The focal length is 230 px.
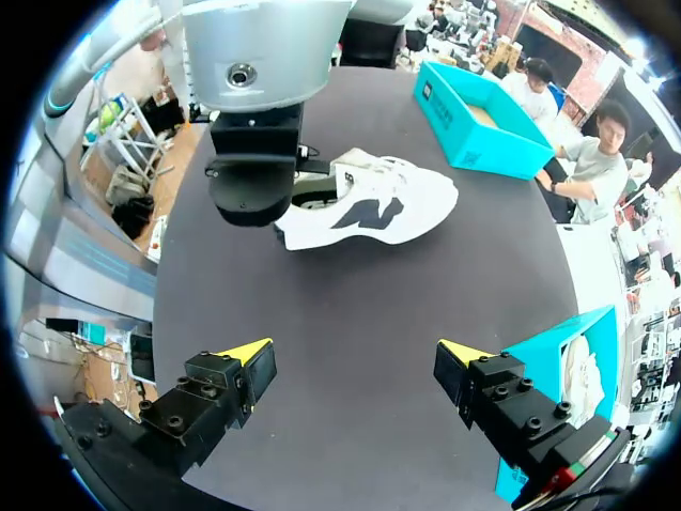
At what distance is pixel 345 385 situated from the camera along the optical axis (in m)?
0.290

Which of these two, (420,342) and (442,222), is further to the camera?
(442,222)

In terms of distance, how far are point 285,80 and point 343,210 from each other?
0.183 metres

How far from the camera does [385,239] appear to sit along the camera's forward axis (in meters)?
0.337

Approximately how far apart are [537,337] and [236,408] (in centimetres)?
48.8

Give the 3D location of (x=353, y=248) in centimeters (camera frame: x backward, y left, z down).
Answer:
(-37.0, -2.1, -1.1)

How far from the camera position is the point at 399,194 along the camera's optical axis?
30.1cm

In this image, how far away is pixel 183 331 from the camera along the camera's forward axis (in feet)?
1.008

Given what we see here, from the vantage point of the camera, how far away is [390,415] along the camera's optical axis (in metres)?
0.271

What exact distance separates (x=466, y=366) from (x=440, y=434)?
1.062 feet

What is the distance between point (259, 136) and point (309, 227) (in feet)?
0.506

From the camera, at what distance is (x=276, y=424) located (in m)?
0.262

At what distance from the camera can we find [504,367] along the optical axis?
5.9 cm

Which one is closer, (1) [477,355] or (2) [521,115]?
(1) [477,355]

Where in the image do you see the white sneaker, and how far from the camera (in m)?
(385, 206), 0.294 m

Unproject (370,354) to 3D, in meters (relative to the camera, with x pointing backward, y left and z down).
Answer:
(-0.308, -0.043, 0.146)

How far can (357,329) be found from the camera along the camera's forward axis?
12.67 inches

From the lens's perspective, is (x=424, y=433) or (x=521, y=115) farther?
(x=521, y=115)
